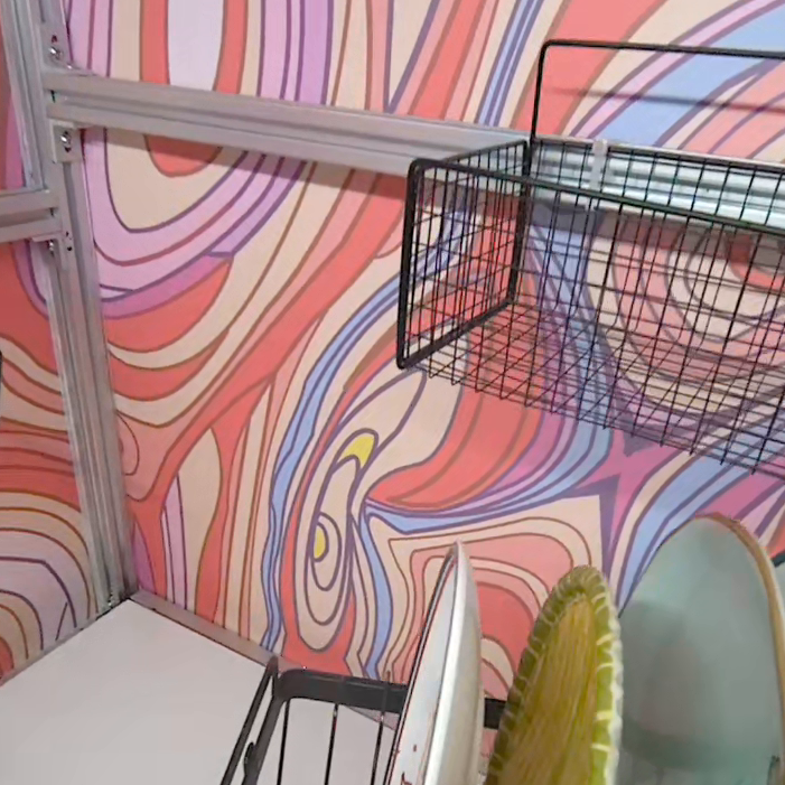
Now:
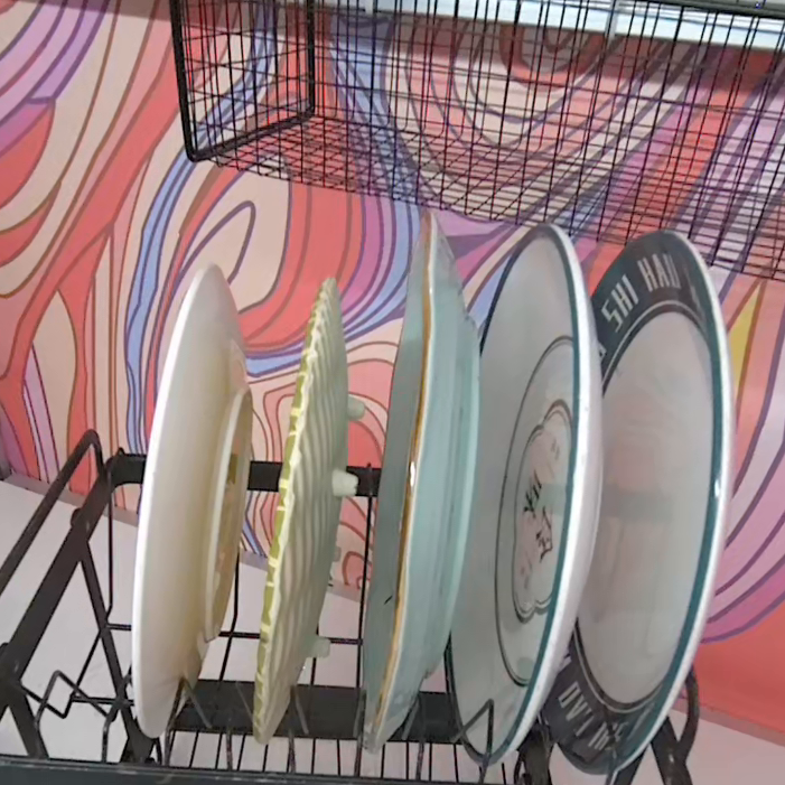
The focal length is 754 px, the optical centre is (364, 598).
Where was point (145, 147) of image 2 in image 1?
[317, 307]
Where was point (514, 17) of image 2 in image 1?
[757, 230]
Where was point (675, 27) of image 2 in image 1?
out of view
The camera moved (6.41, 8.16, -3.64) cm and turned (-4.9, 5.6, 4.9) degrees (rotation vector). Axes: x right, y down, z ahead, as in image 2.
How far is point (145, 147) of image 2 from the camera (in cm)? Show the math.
Match in image 1: (317, 307)
Lens distortion: small, but non-square pixels can throw off triangulation
Depth ~ 61.7 cm
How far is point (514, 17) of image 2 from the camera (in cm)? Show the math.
Match in image 1: (757, 230)
Lens distortion: small, but non-square pixels can throw off triangulation
Depth ~ 43.1 cm
